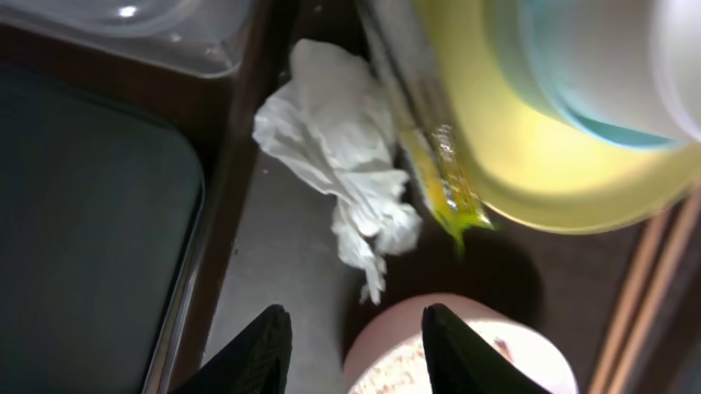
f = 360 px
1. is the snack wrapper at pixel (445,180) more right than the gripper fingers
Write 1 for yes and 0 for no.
1
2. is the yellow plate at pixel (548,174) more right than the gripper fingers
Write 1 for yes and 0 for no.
1
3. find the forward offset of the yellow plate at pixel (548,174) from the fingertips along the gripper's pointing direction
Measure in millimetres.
About 101 millimetres along the axis.
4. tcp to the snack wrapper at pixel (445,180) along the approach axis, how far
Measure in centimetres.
5.8 centimetres in the pointing direction.
